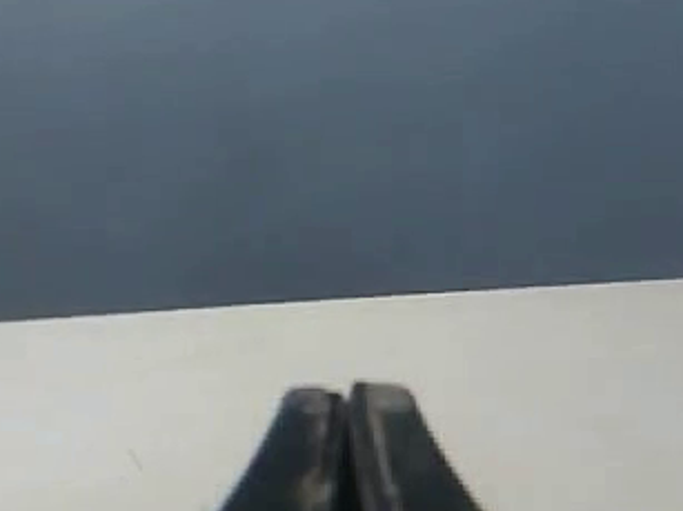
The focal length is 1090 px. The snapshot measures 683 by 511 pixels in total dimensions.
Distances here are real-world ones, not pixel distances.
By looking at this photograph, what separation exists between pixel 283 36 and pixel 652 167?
344 millimetres

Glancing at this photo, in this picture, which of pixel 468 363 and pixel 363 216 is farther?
pixel 363 216

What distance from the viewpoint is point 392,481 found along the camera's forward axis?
0.309ft

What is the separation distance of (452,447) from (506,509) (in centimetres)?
5.0

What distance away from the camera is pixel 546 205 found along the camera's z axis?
38.21 inches

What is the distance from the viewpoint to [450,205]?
96.6 cm

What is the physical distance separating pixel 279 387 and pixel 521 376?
0.143 metres

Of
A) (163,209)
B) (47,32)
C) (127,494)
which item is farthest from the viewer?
(163,209)

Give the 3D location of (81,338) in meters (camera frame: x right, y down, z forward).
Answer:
(-0.165, 0.052, 0.707)

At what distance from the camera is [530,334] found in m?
0.682

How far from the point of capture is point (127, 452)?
0.620 m

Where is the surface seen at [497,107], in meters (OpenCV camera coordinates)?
(0.131, -0.124, 0.913)

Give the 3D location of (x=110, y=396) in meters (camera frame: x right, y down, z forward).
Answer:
(-0.137, 0.083, 0.659)

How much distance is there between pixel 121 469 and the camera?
0.609 m

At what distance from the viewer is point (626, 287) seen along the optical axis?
2.356 feet

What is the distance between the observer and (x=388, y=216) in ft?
3.177

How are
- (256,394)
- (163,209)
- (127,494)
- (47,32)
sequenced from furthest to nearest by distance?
(163,209), (47,32), (256,394), (127,494)

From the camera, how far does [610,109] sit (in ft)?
3.017

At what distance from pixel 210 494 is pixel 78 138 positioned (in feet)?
1.359

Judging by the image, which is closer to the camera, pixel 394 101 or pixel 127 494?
pixel 127 494

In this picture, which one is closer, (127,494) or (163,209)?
(127,494)

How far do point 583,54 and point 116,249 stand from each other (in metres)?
0.436

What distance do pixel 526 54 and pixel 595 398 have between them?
355 millimetres
